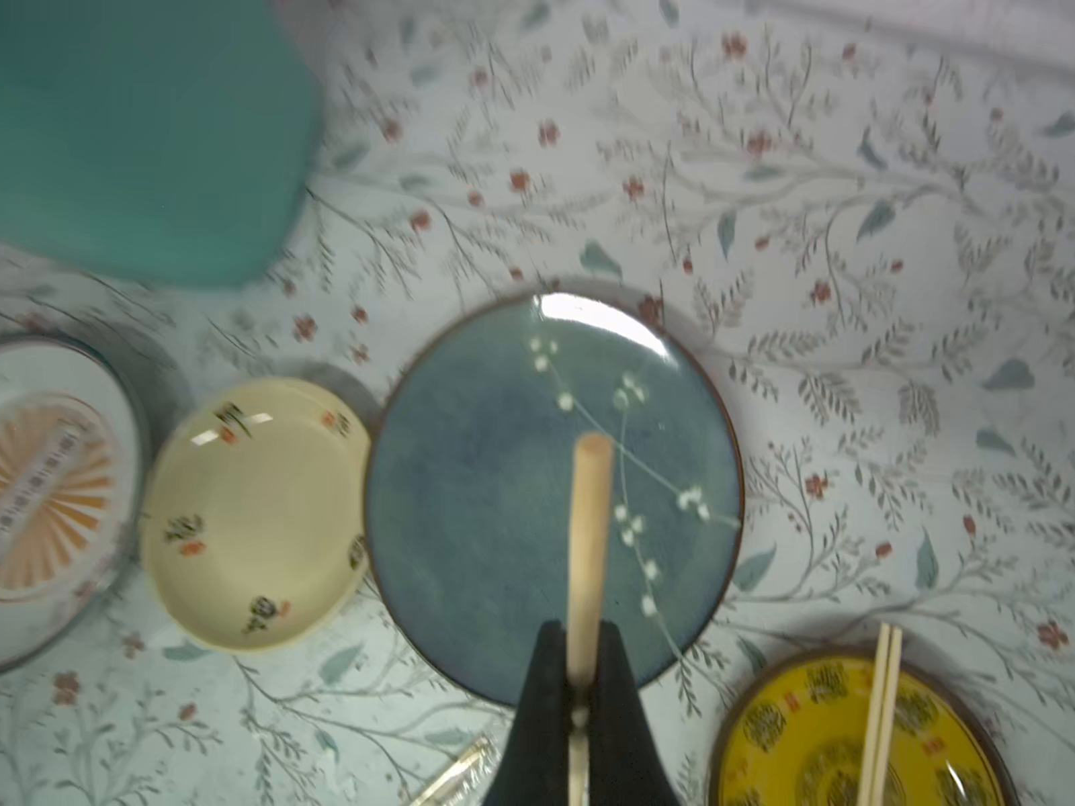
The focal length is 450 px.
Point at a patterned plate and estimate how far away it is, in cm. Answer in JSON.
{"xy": [551, 367], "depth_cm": 28.4}
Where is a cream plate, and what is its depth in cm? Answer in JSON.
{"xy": [250, 518], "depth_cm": 28.8}
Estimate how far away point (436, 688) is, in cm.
26.6
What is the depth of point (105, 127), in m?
0.20
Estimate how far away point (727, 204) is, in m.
0.31
